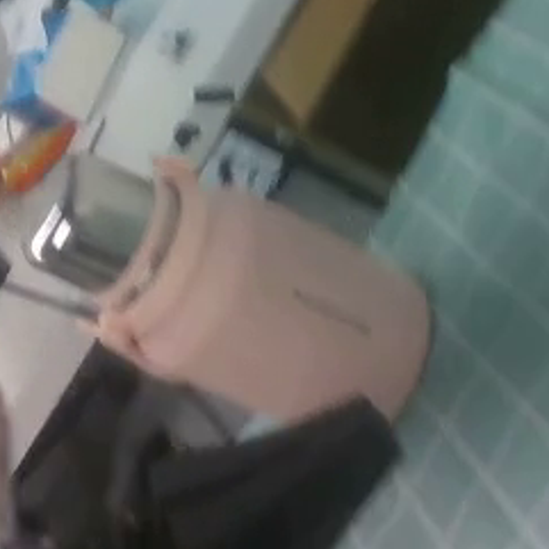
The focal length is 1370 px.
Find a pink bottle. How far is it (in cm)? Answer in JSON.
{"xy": [242, 301], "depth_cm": 74.3}
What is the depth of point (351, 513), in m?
0.458
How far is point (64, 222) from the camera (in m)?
0.728
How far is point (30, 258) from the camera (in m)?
0.746
